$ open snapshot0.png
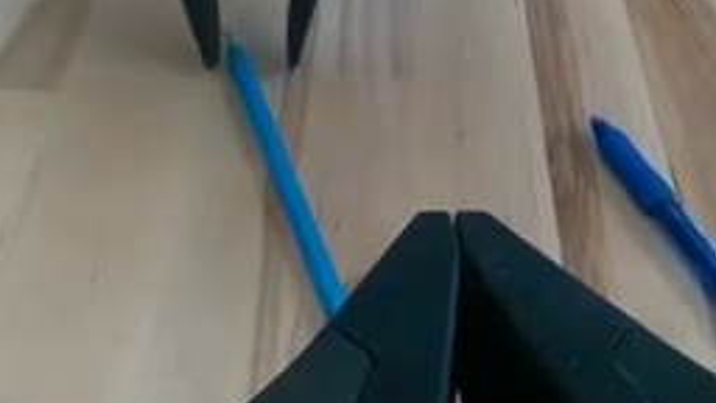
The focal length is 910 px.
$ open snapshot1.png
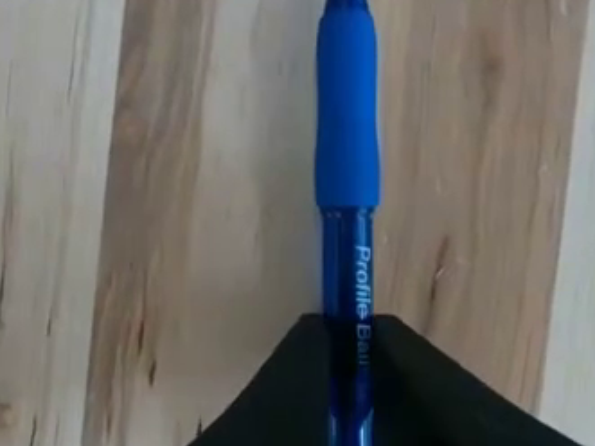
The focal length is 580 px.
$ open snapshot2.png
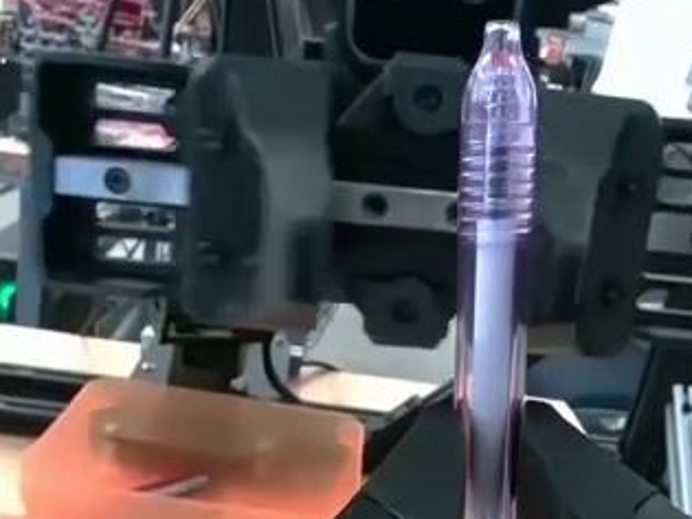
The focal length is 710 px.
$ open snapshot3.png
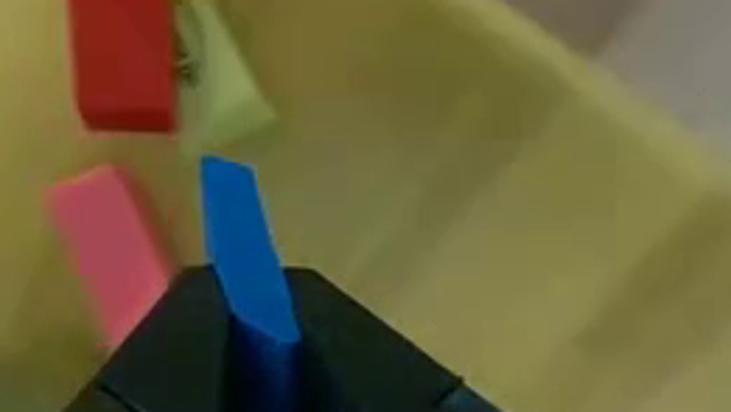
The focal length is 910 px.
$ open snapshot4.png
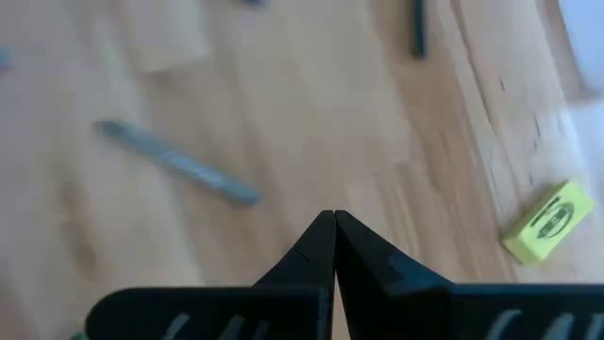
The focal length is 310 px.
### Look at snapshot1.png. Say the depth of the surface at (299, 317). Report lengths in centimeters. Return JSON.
{"value_cm": 10.3}

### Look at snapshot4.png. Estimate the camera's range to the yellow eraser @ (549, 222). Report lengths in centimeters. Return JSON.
{"value_cm": 16.5}

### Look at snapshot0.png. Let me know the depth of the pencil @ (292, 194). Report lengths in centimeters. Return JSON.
{"value_cm": 30.3}

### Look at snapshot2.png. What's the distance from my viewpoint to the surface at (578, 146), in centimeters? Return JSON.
{"value_cm": 14.9}

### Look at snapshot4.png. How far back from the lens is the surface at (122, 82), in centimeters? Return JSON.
{"value_cm": 15.6}

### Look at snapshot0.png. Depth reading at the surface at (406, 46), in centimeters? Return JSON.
{"value_cm": 36.1}

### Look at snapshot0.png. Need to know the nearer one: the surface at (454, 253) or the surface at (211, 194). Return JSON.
{"value": "surface at (454, 253)"}

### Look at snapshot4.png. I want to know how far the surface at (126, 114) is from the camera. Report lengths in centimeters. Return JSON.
{"value_cm": 15.6}

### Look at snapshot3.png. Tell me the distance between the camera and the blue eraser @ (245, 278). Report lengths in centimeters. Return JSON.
{"value_cm": 9.9}

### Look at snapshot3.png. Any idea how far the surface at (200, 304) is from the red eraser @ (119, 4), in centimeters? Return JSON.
{"value_cm": 9.5}

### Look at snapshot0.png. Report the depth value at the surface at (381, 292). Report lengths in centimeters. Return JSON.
{"value_cm": 8.3}

